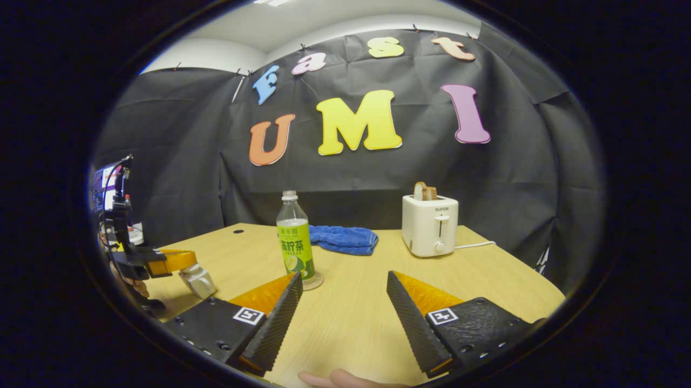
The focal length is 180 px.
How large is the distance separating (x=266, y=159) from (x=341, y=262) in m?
0.742

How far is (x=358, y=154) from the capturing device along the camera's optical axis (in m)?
0.664

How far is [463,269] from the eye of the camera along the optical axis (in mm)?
289

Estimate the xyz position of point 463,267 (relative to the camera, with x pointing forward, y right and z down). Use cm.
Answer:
(29.9, 26.0, 17.6)

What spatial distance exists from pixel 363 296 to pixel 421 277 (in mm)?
132

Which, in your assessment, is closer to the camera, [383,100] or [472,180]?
[472,180]

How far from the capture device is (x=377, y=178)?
64.0 centimetres

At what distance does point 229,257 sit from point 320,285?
322 mm

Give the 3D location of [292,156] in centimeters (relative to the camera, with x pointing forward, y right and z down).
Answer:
(78.2, -26.5, -23.3)

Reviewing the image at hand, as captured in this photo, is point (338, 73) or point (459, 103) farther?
point (338, 73)

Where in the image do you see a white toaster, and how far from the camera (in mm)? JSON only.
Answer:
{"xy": [430, 226], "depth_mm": 370}

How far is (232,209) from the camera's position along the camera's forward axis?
37.73 inches

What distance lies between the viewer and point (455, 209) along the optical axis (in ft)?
1.166

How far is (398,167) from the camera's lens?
0.606 meters

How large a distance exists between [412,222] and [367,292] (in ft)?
0.776

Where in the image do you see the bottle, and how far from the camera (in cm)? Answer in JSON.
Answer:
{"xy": [295, 242], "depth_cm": 29.1}

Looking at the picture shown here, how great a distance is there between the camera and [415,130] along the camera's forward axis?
564mm

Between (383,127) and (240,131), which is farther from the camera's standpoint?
(240,131)

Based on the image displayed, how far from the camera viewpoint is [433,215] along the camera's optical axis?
0.365 metres
